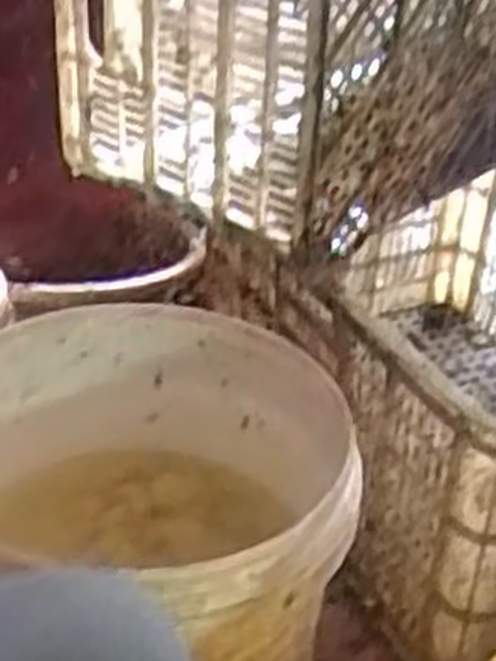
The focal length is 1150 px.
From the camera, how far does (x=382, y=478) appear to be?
1086mm

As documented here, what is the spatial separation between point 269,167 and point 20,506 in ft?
1.156

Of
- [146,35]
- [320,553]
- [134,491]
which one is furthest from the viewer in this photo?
[146,35]

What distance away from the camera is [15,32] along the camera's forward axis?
4.821ft

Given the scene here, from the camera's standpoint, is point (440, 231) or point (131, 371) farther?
point (440, 231)

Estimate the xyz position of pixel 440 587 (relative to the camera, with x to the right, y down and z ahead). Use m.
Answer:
(0.169, 0.225, 1.007)

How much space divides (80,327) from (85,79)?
0.315 m

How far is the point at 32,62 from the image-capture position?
1.465 m

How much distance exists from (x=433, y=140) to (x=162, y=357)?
34.2cm

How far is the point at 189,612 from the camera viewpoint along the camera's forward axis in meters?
0.672

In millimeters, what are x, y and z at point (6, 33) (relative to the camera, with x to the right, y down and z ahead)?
(-310, -382, 1471)

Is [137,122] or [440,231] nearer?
[137,122]

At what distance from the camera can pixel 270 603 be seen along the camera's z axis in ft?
2.302

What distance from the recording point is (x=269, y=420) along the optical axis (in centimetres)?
92.6

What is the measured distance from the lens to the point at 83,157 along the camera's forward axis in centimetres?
117.1

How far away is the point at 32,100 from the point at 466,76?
637mm

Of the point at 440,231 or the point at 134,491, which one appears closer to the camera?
the point at 134,491

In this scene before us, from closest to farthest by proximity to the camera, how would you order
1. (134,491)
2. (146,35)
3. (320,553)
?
1. (320,553)
2. (134,491)
3. (146,35)

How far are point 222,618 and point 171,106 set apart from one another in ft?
1.770

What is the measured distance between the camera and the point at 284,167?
0.983 meters

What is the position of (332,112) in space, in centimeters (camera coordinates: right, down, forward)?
(7.0, -18.1, 94.9)

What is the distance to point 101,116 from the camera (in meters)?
1.125

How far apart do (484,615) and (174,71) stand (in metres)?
0.554
